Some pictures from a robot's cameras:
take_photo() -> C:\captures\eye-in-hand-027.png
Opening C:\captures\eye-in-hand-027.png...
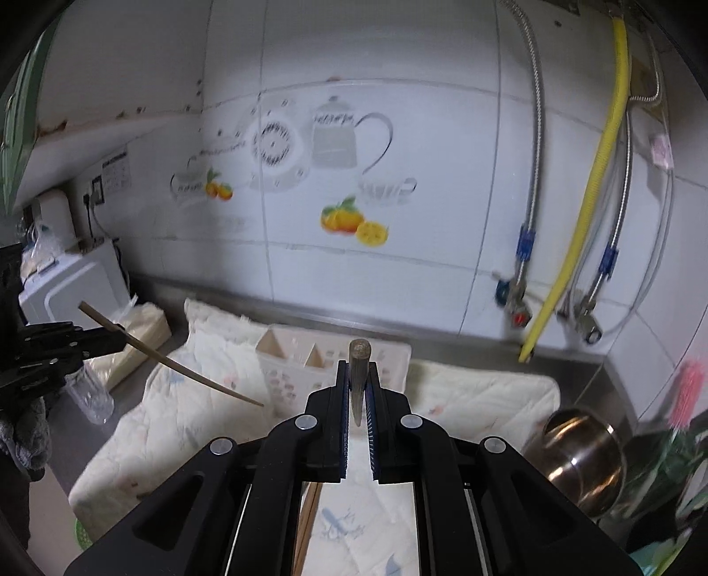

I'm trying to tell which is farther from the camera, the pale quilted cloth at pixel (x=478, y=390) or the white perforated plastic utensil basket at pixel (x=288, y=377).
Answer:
the pale quilted cloth
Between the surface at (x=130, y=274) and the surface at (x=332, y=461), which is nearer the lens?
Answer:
the surface at (x=332, y=461)
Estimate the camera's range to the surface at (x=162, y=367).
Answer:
17.1 inches
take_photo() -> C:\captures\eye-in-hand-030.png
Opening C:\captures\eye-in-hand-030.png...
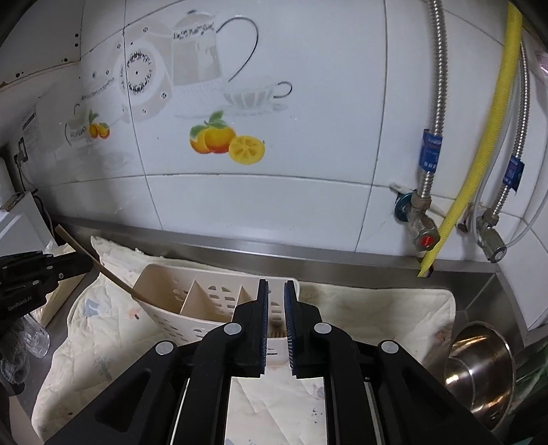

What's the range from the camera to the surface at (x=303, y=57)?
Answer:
7.1 inches
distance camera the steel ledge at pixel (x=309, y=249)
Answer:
12.7 inches
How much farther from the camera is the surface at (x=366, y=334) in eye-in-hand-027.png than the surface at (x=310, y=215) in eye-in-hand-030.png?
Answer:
5.8 inches
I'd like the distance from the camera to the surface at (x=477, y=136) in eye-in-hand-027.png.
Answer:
10.6 inches
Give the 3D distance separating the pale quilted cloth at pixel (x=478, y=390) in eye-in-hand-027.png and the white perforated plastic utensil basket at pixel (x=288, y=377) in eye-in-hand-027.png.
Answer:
12.2 inches
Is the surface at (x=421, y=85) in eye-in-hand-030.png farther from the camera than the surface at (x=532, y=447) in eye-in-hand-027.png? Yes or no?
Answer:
no
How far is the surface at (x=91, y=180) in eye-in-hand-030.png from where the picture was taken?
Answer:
13.1 inches
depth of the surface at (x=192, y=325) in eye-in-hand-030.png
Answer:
8.1 inches
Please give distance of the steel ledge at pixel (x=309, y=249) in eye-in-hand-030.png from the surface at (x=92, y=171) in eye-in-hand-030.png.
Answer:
17.3 inches
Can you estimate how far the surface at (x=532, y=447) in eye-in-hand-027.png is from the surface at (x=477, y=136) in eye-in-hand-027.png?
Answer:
16.7 inches
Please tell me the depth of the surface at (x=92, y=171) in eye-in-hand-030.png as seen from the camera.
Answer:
12.5 inches
